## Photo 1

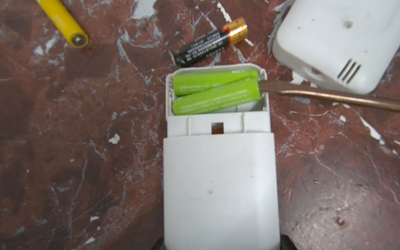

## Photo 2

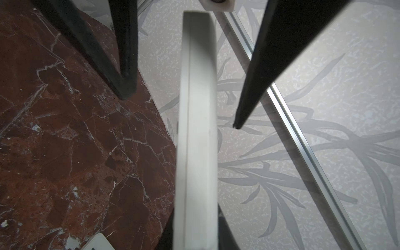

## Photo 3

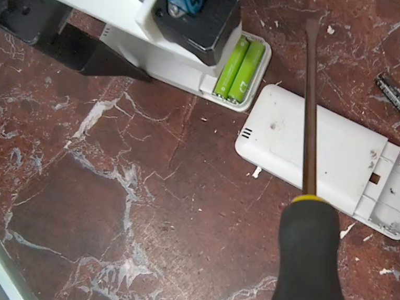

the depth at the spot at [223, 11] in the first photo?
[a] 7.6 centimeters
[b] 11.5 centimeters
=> [b] 11.5 centimeters
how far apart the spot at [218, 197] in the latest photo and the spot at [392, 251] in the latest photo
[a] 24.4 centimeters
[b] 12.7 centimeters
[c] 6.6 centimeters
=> [b] 12.7 centimeters
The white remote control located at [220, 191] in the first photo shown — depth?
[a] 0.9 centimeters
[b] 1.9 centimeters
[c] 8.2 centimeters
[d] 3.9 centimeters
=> [c] 8.2 centimeters
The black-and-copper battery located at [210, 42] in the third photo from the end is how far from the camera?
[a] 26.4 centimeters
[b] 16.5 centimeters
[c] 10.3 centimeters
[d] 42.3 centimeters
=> [c] 10.3 centimeters
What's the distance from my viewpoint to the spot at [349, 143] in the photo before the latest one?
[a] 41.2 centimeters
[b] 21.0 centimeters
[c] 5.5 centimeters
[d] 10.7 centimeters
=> [a] 41.2 centimeters
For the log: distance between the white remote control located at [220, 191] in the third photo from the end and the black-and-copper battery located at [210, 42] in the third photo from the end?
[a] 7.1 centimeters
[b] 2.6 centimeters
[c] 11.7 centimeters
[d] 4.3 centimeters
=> [a] 7.1 centimeters
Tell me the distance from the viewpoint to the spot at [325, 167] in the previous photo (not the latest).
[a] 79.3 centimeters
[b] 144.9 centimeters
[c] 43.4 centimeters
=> [c] 43.4 centimeters
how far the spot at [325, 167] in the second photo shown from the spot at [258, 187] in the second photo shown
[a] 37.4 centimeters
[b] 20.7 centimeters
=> [b] 20.7 centimeters
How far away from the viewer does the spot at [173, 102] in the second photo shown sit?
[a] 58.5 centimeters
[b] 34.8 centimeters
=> [a] 58.5 centimeters
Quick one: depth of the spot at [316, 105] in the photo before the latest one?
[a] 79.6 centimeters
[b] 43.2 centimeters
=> [b] 43.2 centimeters
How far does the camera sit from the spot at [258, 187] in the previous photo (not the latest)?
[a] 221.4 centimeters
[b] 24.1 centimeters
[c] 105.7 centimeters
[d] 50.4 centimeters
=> [d] 50.4 centimeters
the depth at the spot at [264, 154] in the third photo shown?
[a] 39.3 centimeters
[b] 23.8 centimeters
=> [b] 23.8 centimeters
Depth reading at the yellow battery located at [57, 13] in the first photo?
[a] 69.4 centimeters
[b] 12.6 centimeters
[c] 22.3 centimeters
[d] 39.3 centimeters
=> [b] 12.6 centimeters
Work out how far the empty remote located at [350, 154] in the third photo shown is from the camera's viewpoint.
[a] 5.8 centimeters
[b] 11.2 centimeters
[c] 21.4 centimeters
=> [c] 21.4 centimeters
